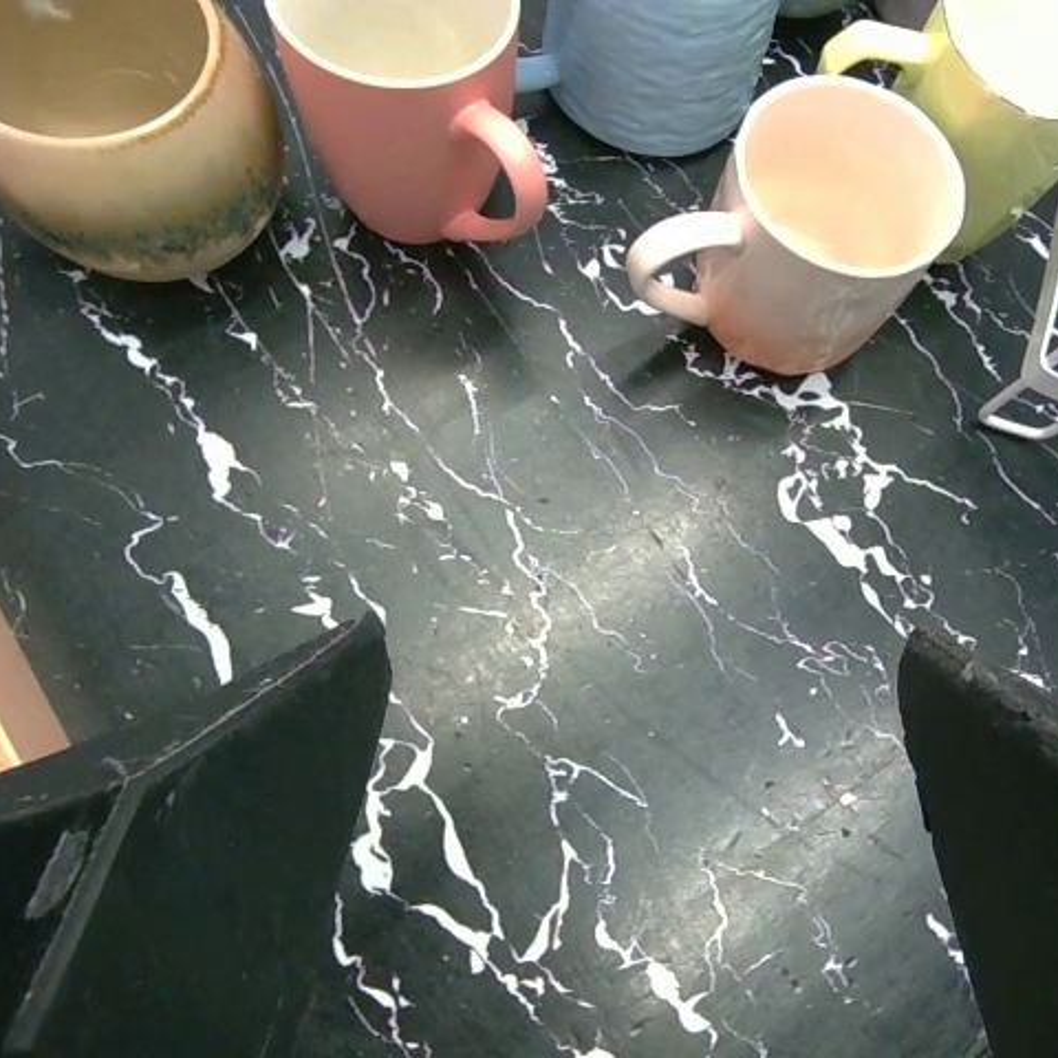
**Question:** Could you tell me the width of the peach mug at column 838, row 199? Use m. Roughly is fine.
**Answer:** about 0.11 m

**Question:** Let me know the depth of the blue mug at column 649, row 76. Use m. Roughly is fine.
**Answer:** about 0.36 m

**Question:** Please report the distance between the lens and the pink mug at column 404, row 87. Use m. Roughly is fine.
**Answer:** about 0.27 m

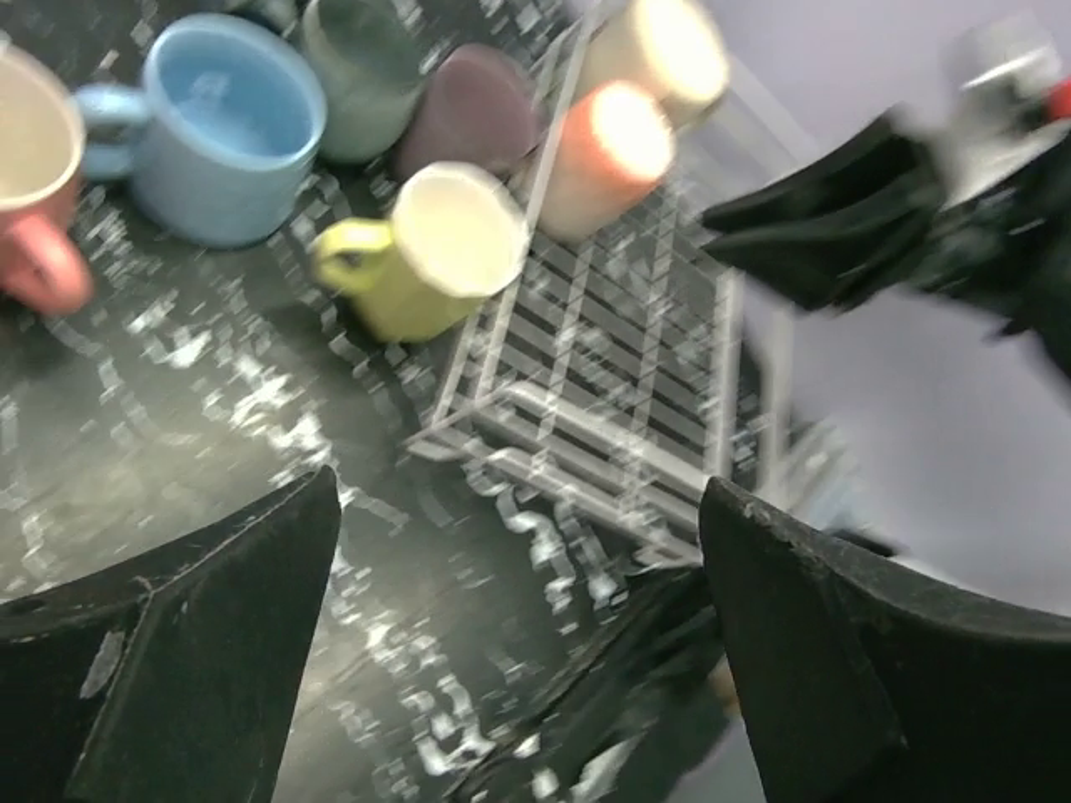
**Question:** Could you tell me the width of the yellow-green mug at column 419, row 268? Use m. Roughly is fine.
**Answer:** about 0.07 m

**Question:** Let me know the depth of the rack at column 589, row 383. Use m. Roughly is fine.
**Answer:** about 0.57 m

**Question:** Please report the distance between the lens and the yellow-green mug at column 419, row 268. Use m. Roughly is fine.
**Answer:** about 0.36 m

